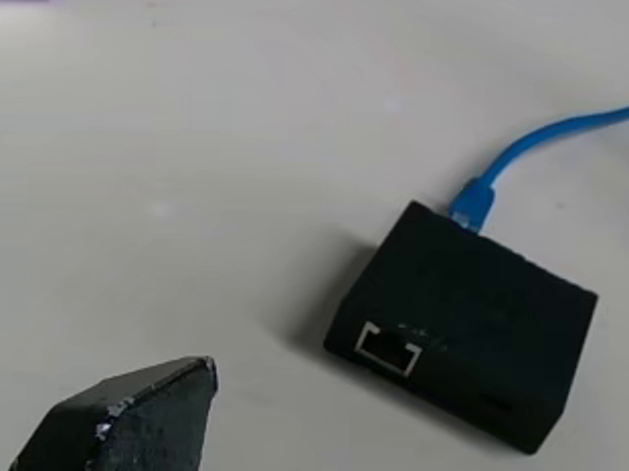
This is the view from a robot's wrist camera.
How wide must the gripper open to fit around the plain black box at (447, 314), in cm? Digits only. 5.3
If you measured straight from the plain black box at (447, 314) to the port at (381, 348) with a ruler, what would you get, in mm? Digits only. 17
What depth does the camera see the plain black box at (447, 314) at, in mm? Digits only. 182
